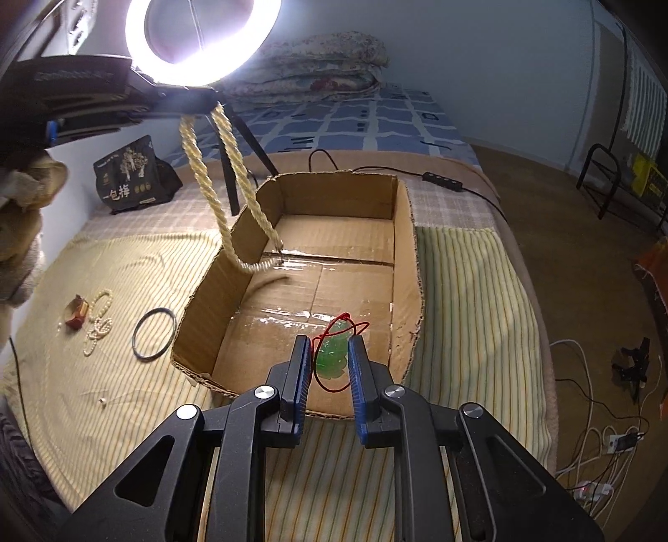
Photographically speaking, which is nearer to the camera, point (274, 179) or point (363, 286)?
point (363, 286)

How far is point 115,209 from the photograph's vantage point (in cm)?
45.3

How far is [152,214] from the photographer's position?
1.373 ft

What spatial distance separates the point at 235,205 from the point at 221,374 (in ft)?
0.90

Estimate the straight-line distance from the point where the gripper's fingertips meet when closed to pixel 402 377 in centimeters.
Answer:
5.1

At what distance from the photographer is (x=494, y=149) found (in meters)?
1.26

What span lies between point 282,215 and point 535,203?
1.22 metres

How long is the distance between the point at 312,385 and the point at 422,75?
1575 millimetres

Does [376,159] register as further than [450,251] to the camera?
Yes

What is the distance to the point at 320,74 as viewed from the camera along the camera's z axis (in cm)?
79.2

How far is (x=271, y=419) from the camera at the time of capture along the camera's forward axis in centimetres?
6.9

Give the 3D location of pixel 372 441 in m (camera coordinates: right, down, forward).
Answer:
(0.013, 0.049, 0.065)

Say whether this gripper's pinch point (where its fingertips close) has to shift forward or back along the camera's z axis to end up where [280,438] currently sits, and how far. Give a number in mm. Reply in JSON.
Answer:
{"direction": "back", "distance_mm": 65}

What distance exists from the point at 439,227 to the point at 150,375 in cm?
38.2

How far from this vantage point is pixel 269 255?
296 mm

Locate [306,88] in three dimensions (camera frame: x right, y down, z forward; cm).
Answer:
(-9.0, -77.6, 84.7)

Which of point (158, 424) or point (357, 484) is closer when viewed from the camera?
point (357, 484)

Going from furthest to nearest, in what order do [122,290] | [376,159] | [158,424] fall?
[376,159] > [122,290] > [158,424]

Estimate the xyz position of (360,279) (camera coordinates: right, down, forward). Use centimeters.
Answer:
(3.3, 0.3, 26.3)

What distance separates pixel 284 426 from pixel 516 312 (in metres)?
0.25

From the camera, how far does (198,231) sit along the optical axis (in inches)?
13.99

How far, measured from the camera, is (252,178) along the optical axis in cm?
44.8

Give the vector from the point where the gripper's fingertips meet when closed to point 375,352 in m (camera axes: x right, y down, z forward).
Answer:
(0.038, 0.027, 0.078)

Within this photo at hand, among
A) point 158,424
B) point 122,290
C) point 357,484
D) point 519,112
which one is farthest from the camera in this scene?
point 519,112

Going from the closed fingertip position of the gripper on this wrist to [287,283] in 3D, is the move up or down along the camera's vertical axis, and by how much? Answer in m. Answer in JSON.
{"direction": "up", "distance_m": 0.030}

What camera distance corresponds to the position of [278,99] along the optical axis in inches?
35.14
